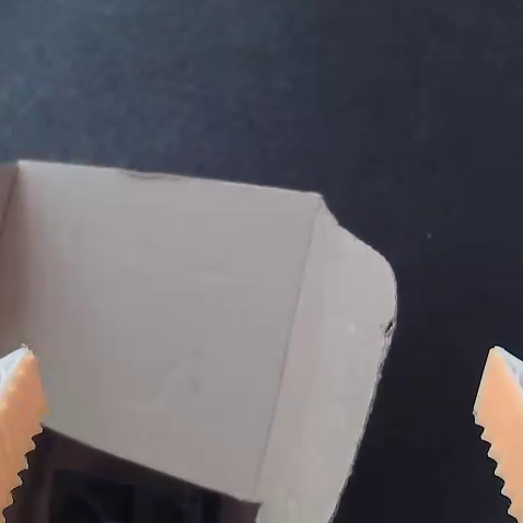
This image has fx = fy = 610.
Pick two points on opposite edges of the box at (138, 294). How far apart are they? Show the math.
Real span ≈ 12.7 cm
Edge pixels: (118, 456), (154, 174)
Span in pixels = √((154 − 118)² + (456 − 174)²) = 284 px
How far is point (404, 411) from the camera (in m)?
0.311
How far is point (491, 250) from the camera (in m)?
0.331
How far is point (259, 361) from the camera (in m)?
0.237
